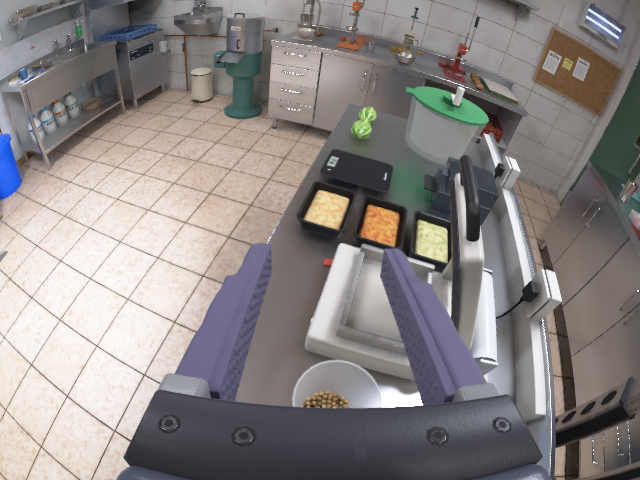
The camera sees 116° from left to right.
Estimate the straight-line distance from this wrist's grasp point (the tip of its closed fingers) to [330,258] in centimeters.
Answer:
57.8

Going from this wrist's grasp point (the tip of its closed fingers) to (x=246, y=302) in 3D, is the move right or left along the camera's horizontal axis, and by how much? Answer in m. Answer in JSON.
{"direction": "left", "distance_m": 0.031}

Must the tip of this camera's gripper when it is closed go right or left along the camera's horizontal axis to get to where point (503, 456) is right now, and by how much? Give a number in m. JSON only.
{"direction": "right", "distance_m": 0.031}

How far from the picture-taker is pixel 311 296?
0.667 metres

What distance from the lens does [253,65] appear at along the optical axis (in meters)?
2.662

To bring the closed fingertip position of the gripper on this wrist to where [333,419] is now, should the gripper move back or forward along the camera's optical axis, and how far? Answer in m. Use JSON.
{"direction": "back", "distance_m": 0.113}

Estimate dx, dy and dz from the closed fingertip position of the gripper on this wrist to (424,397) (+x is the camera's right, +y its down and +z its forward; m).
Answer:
(0.029, 0.039, -0.081)

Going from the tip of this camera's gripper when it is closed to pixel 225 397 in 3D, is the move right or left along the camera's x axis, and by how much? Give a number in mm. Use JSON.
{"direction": "left", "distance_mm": 30}

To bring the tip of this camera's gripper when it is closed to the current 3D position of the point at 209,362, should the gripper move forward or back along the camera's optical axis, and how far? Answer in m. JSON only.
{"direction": "back", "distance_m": 0.088}

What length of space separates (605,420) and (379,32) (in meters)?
3.186

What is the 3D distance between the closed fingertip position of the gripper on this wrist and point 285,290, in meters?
0.516

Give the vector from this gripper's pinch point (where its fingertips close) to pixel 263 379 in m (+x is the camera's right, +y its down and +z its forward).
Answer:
(-0.106, 0.243, 0.362)

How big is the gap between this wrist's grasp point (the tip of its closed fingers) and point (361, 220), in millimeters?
680

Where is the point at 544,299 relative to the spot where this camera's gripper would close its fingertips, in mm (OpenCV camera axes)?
(478, 117, 382)

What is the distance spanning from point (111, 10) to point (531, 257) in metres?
4.432

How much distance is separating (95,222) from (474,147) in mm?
2400

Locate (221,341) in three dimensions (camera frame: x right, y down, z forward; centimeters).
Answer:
(-3.0, 3.1, 8.9)

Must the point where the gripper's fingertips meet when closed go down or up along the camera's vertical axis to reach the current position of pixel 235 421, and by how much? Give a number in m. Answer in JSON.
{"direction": "down", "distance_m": 0.024}

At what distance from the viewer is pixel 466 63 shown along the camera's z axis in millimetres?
2451

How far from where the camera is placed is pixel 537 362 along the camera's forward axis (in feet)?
1.722
